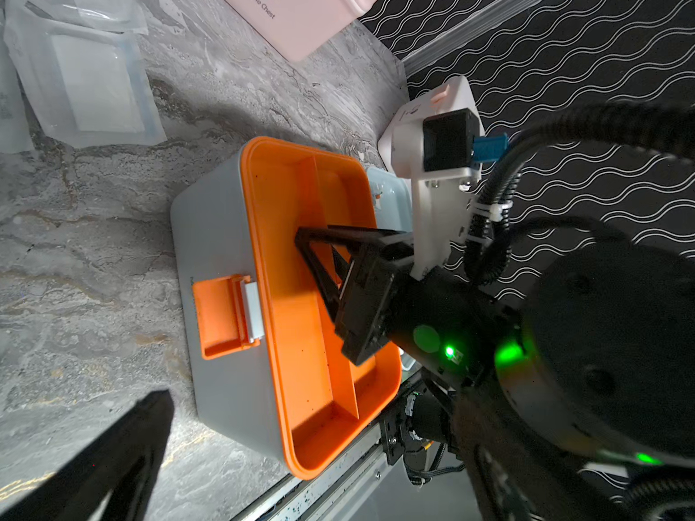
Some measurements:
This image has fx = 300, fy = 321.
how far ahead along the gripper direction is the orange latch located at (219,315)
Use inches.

approximately 3.2 inches

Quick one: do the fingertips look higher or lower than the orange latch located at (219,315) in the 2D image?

lower

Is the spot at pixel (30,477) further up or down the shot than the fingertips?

down

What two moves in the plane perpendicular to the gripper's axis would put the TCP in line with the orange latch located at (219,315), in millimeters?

left 59 millimeters, then down 33 millimeters

